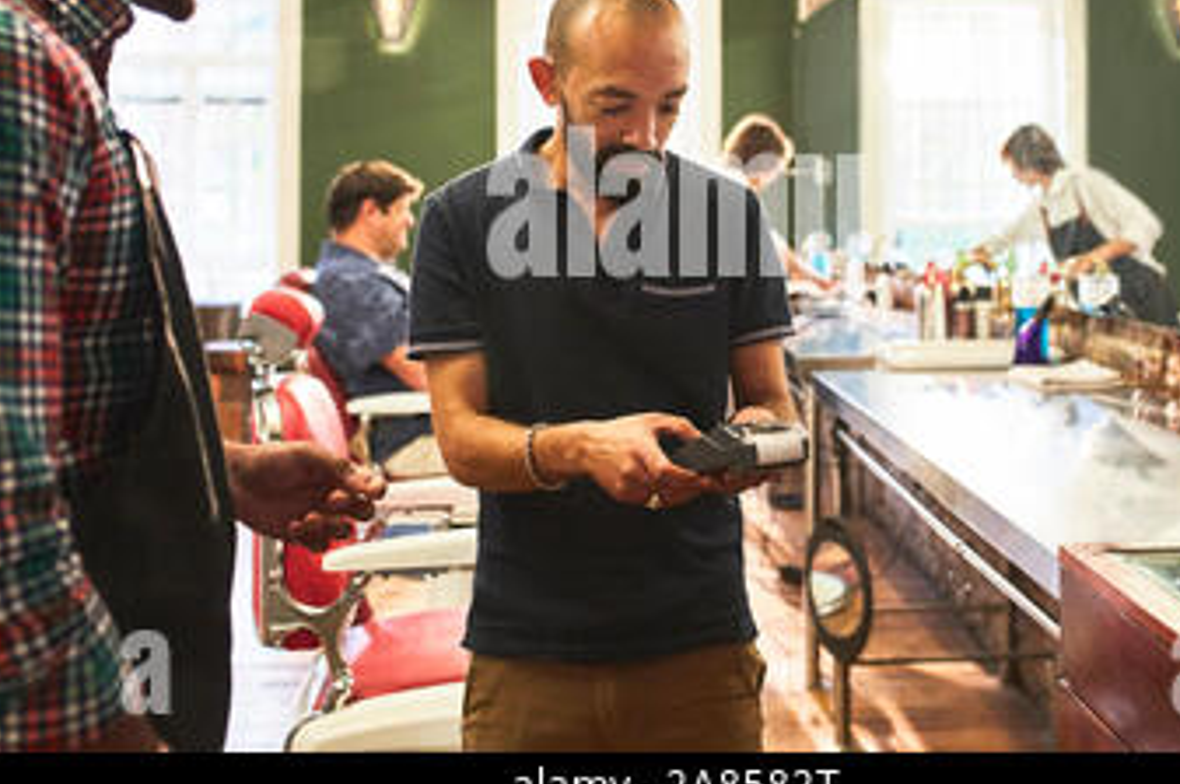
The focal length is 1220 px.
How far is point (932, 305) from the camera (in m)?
3.941
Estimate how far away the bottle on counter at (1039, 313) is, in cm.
360.2
